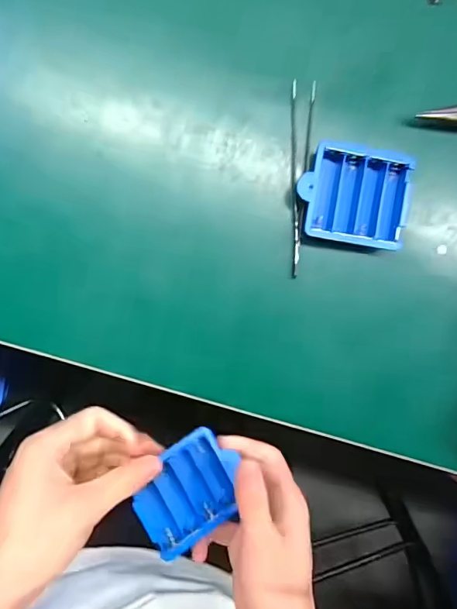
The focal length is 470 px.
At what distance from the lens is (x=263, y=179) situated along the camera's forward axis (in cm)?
33.4

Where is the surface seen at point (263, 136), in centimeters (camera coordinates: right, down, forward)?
(2.5, -11.8, 33.2)

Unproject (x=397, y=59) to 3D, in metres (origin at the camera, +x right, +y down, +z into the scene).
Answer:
(0.117, -0.170, 0.327)

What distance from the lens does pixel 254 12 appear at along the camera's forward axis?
1.056 ft

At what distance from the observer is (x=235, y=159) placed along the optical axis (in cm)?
33.1

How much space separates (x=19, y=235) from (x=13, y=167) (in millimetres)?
46

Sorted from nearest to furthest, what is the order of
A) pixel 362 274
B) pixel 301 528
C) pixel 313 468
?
1. pixel 301 528
2. pixel 362 274
3. pixel 313 468

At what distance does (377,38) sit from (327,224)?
0.13 m

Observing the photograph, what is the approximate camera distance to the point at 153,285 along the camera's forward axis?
0.34m

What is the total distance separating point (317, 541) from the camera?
117.3 cm

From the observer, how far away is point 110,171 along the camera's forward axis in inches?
12.69

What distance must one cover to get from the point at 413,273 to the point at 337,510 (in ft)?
3.22

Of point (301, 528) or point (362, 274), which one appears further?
point (362, 274)

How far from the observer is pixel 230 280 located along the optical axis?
34.0cm

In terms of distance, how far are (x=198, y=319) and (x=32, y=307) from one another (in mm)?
115

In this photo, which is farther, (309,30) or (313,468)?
(313,468)

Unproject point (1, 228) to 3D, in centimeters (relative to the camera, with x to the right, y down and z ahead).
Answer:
(-15.6, -5.2, 32.4)

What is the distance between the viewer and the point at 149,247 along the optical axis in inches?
13.17

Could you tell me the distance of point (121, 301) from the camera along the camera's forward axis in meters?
0.34

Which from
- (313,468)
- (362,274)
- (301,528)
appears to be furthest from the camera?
(313,468)

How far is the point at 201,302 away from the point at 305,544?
17.6 cm

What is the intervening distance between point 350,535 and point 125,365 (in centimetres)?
102.2
